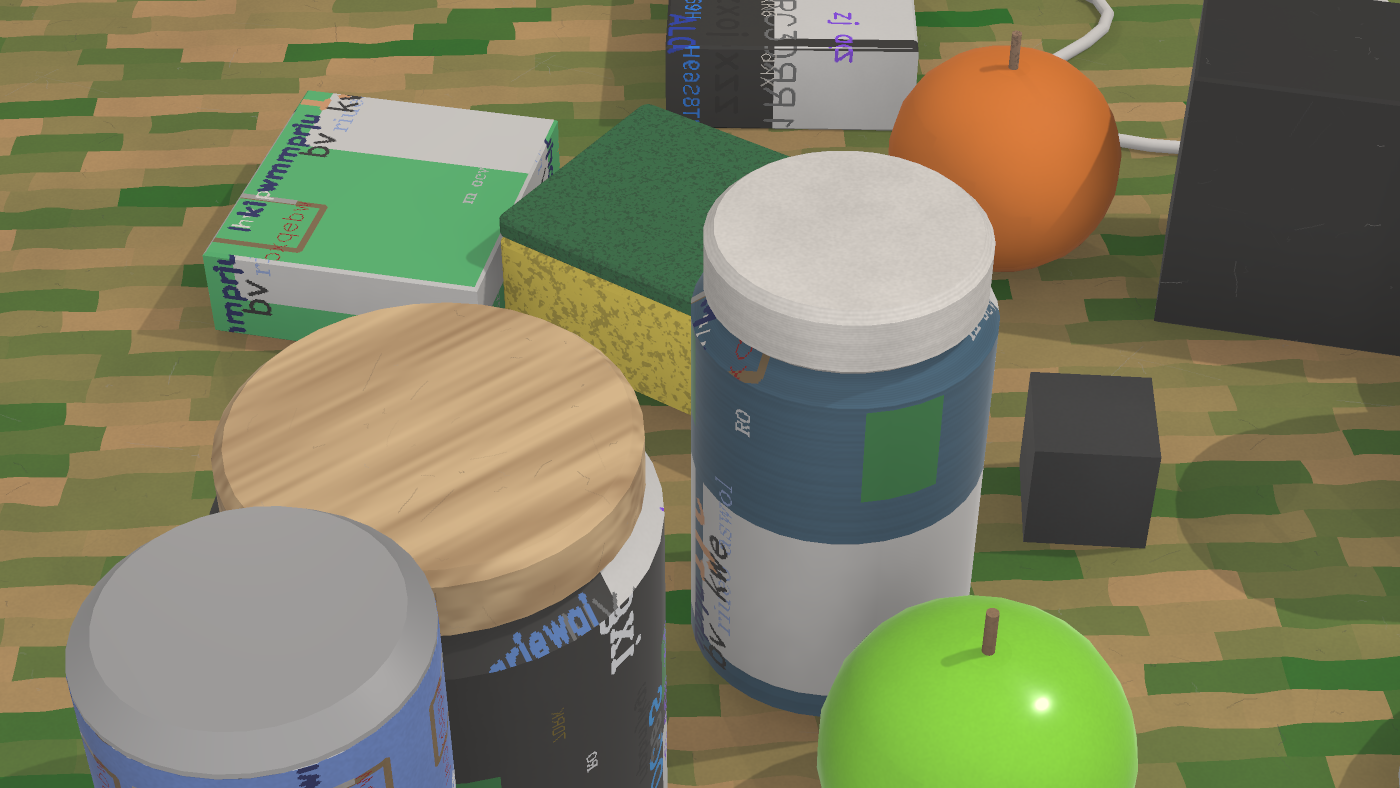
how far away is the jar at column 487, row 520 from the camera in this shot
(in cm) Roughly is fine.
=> 37
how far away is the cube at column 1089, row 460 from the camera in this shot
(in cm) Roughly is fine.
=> 51
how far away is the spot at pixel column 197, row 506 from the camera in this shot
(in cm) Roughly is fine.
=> 54
